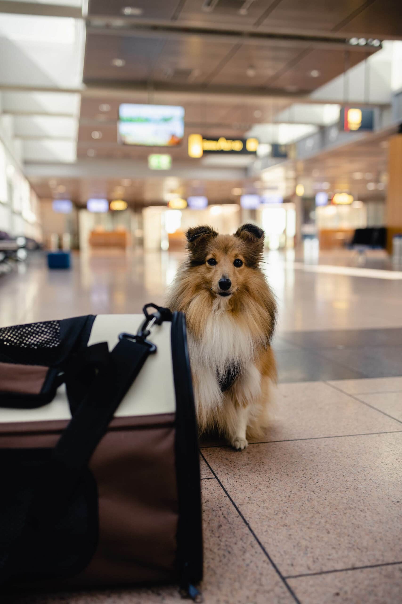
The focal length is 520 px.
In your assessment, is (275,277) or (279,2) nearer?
(279,2)

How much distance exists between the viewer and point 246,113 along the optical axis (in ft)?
53.4

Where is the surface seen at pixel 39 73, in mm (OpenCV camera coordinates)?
(-3969, -5604, 12773)

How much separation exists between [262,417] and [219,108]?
48.6ft

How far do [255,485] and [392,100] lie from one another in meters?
16.1

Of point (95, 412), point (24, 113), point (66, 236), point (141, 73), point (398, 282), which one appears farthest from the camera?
point (66, 236)

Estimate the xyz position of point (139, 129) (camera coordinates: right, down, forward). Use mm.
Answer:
(-1568, -4377, 13211)

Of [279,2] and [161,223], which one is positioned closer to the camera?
[279,2]

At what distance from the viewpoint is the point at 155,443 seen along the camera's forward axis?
4.44 feet

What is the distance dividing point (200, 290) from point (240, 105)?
47.1 ft

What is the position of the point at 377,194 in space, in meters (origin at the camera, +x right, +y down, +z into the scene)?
(13.04, -7.90, 38.38)

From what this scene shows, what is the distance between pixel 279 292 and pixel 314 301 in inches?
43.2

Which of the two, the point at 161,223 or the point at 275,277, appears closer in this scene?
the point at 275,277

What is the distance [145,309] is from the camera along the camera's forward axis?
61.5 inches

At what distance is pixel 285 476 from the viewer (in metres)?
2.06

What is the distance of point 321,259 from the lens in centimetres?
2103

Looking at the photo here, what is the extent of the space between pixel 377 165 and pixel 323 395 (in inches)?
882

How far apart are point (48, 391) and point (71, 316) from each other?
15.0 feet

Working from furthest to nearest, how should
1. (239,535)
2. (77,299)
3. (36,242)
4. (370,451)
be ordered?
(36,242) > (77,299) > (370,451) > (239,535)

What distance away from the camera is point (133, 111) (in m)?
13.0

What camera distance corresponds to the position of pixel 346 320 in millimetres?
5805

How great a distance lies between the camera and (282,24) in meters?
8.76

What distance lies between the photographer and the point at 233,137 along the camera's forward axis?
1504 centimetres
